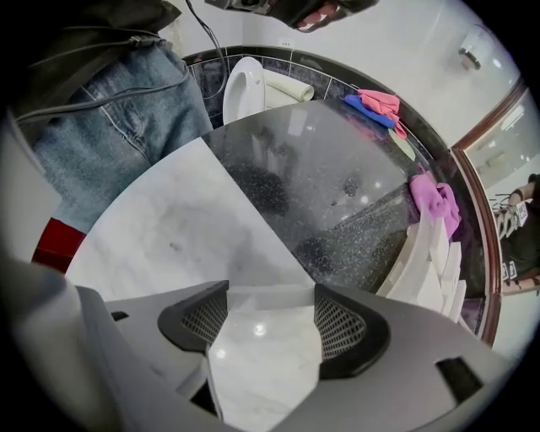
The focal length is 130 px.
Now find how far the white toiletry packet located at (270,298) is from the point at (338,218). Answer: Approximately 4.5in
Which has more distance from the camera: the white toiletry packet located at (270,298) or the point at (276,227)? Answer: The point at (276,227)
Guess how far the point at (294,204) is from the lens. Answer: Approximately 5.7in
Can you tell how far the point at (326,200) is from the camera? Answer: Approximately 5.9in
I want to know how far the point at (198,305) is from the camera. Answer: Approximately 2.2in
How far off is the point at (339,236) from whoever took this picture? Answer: Approximately 5.3in
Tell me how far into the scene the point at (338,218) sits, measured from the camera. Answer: Approximately 5.6in
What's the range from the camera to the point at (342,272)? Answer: Approximately 4.8in
